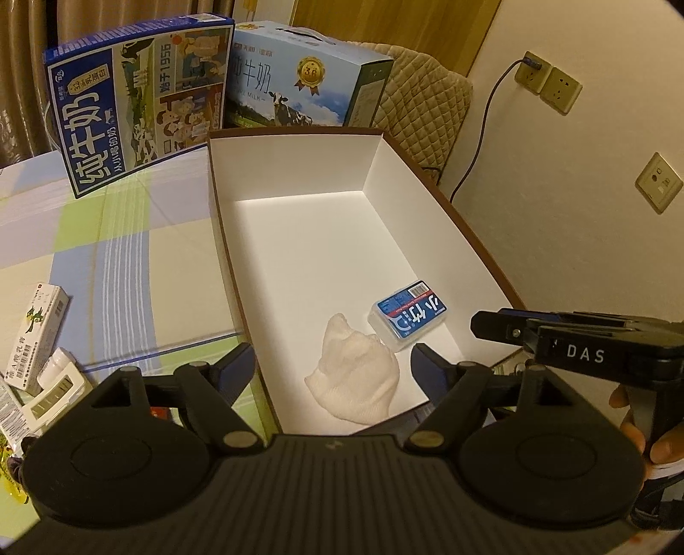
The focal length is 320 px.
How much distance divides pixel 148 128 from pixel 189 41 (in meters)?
0.143

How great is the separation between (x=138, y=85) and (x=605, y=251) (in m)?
0.903

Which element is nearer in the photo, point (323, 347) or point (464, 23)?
point (323, 347)

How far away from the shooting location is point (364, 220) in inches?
18.33

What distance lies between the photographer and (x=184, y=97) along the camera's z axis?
39.2cm

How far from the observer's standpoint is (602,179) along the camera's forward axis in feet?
1.559

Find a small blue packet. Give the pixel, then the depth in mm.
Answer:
(408, 315), 338 mm

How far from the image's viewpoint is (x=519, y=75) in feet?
1.846

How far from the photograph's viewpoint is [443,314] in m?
0.353

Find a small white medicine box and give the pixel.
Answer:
[36,329]

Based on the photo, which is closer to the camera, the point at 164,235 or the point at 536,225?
the point at 164,235

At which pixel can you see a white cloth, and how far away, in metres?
[357, 378], 0.269 metres

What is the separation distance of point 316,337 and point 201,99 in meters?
0.397

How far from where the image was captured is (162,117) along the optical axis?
388 mm

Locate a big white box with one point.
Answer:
(295, 167)

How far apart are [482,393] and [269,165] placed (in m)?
0.387

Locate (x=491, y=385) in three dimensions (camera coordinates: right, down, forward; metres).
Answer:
(0.047, 0.034, 0.084)

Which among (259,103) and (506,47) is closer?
(259,103)

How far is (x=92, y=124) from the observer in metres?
0.304

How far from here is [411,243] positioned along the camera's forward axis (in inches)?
16.41

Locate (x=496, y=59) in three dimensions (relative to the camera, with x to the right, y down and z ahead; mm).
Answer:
(413, -545, 605)

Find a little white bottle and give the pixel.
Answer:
[55, 365]
